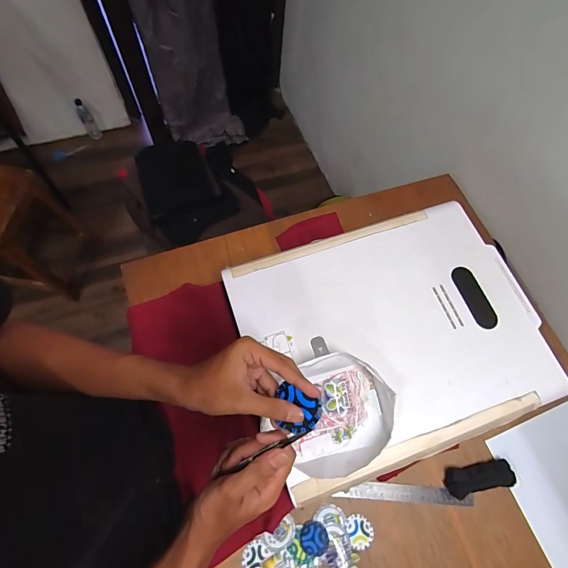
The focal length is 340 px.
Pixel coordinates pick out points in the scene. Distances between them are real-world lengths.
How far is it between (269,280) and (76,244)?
1.352 m

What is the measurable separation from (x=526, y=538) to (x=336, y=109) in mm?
1800

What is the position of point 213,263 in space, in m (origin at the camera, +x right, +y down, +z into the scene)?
(-0.170, -0.048, 0.817)

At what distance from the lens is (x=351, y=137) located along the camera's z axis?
1810 millimetres

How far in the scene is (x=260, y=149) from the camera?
1969 millimetres

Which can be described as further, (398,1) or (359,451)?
(398,1)

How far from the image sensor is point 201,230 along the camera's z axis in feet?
3.623

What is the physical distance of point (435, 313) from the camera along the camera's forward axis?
23.98 inches

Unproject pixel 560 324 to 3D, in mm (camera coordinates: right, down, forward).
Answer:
(674, 98, 825)

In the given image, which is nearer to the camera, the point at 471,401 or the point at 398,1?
the point at 471,401

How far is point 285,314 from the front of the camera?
596mm

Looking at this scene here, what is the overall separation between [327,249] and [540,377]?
1.388 feet

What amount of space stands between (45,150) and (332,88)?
1.551 metres

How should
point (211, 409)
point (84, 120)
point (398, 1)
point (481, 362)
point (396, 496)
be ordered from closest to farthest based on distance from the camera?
1. point (211, 409)
2. point (481, 362)
3. point (396, 496)
4. point (398, 1)
5. point (84, 120)

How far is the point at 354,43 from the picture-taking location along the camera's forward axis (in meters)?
1.421

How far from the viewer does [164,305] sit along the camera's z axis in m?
0.738

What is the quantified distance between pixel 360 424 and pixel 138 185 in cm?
98.0

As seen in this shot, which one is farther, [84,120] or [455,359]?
[84,120]

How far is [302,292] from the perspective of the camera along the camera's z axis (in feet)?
2.007

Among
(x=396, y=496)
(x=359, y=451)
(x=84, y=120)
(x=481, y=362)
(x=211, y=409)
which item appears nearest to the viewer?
(x=211, y=409)

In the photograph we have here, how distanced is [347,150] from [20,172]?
4.889 feet

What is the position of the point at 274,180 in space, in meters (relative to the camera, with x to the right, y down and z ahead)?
(-0.055, -0.577, 1.895)

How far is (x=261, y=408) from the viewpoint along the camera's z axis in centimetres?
34.4
